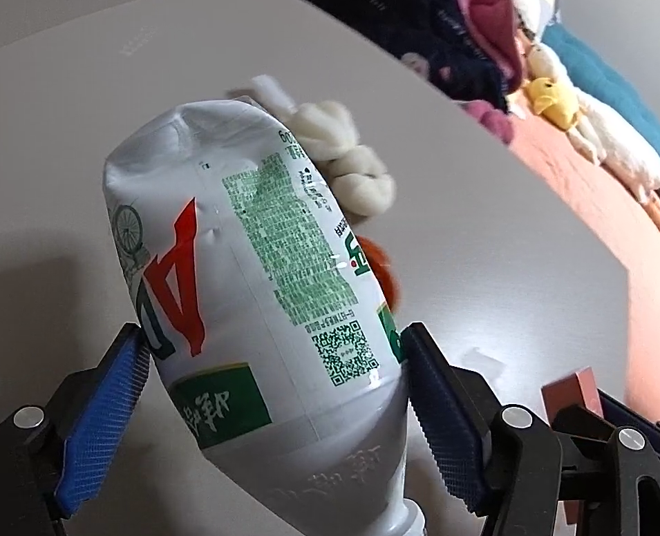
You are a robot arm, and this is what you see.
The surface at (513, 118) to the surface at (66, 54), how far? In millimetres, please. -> 1182
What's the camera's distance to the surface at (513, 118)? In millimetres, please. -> 1106
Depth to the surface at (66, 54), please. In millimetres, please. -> 204
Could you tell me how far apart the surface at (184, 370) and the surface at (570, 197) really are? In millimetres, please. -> 1169
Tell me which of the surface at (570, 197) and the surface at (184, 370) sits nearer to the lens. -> surface at (184, 370)
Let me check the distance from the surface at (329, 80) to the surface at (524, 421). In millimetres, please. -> 278
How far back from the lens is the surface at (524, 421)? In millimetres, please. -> 78
